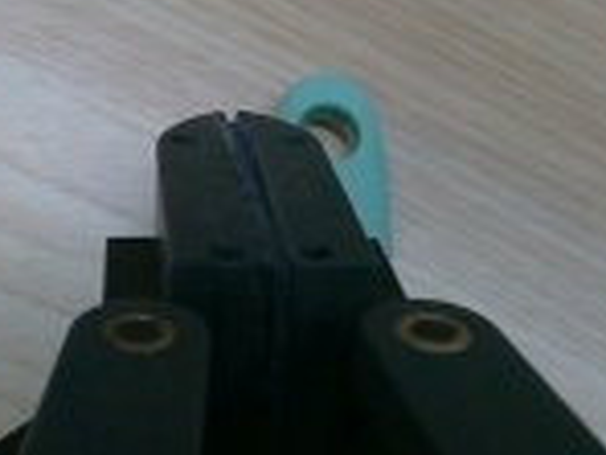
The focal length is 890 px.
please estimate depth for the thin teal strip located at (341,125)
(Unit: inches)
4.9 inches
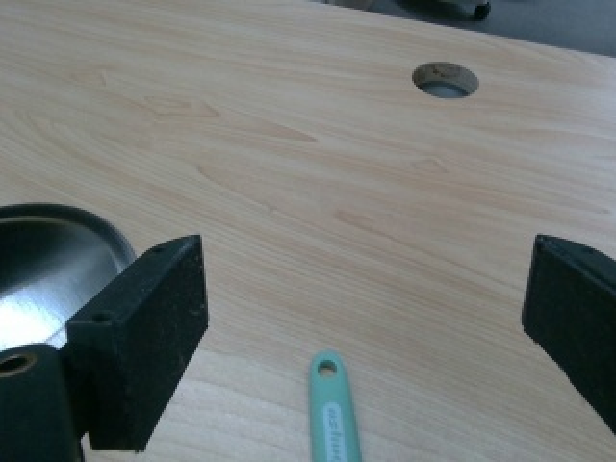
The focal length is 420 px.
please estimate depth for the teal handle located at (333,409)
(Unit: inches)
6.3 inches
